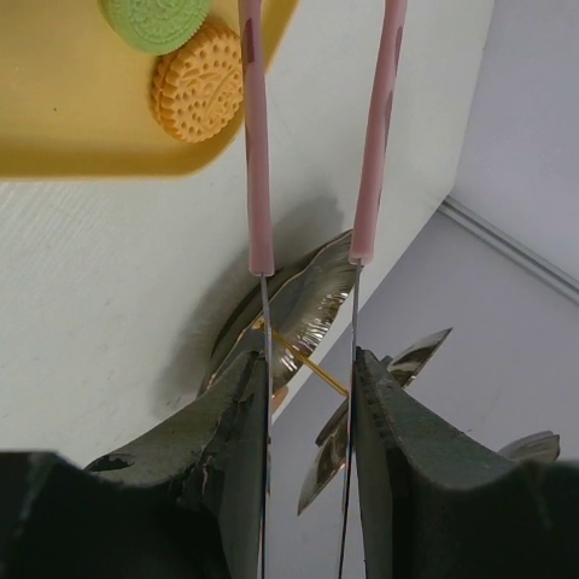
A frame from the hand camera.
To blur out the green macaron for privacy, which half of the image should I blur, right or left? left
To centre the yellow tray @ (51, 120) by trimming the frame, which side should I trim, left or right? right
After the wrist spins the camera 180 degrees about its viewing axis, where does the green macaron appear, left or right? right
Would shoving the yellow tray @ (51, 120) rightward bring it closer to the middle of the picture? yes
